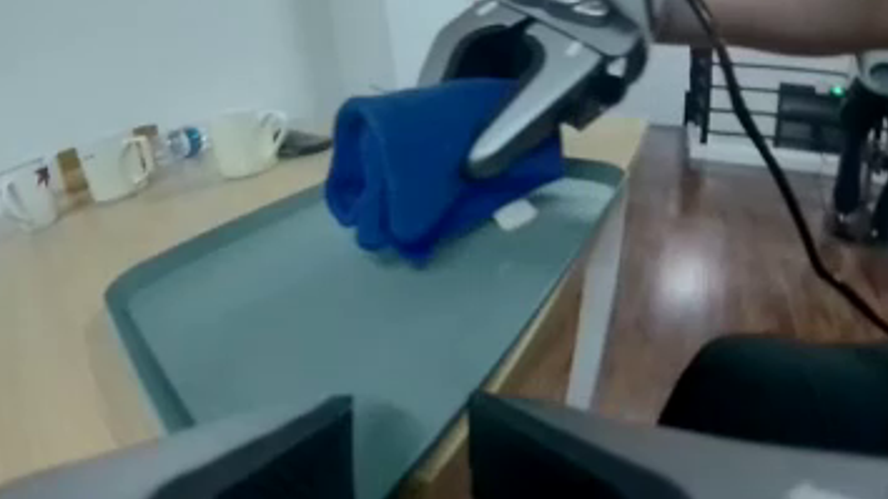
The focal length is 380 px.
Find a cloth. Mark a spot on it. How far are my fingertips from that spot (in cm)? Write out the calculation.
Where the fingertips would meet: at (418, 383), depth ≈ 11.0 cm
Cloth: at (397, 184), depth ≈ 17.0 cm
Forward = object depth - fingertip depth = 17.0 - 11.0 = 6.0 cm
Right of the fingertips ≈ -0.6 cm
Down from the fingertips ≈ -6.5 cm
Total distance = √(forward² + right² + down²) = √(6.0² + (-0.6)² + (-6.5)²) = 8.9 cm
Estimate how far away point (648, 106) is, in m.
2.856
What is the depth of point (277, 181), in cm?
44.8
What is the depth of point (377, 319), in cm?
17.6
